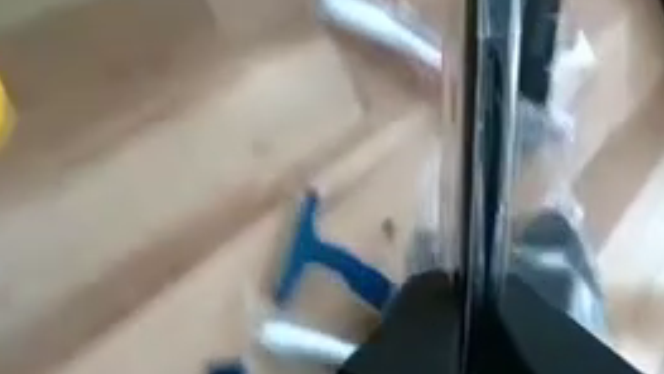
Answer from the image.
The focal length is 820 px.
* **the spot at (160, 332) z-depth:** 248 millimetres
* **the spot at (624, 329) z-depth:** 463 millimetres
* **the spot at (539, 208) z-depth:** 410 millimetres
